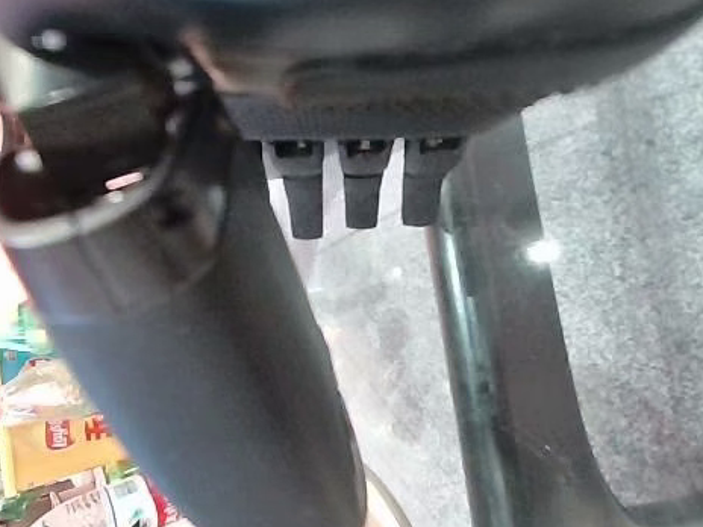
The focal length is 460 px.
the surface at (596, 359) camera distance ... 0.48 m.
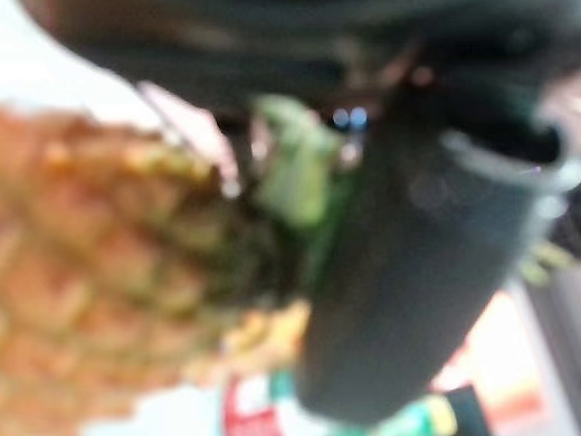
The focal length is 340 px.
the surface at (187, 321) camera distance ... 0.09 m.
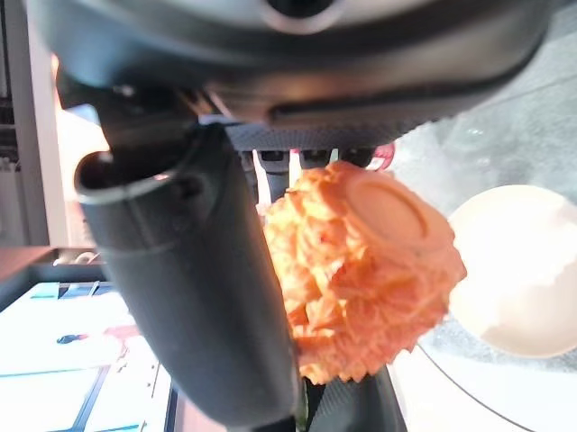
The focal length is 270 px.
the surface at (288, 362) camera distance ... 0.08 m.
